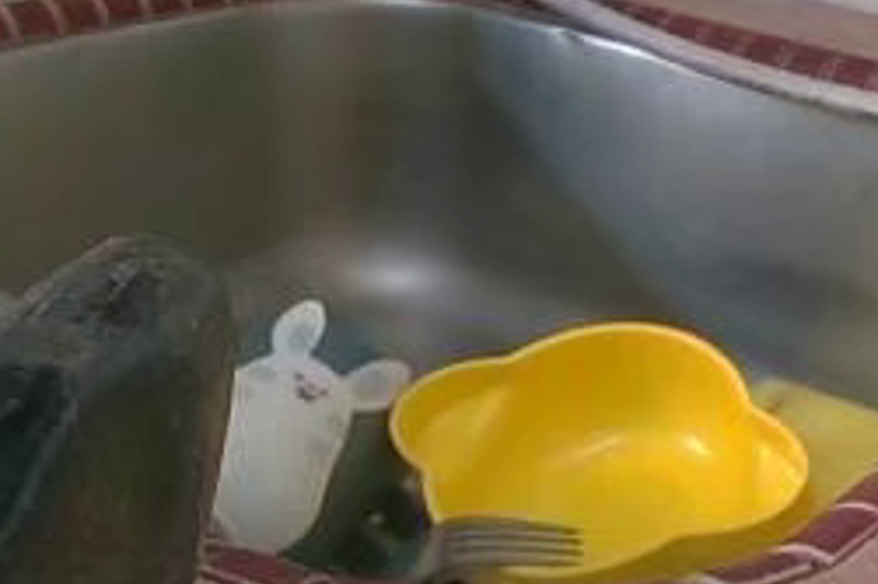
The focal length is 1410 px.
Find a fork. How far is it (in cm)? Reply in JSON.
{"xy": [463, 547], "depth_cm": 42.4}
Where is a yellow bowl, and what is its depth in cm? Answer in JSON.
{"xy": [620, 431], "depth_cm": 48.2}
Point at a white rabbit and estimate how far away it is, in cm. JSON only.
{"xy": [292, 407], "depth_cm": 45.4}
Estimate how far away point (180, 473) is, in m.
0.087
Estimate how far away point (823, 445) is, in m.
0.502
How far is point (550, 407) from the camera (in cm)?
48.9
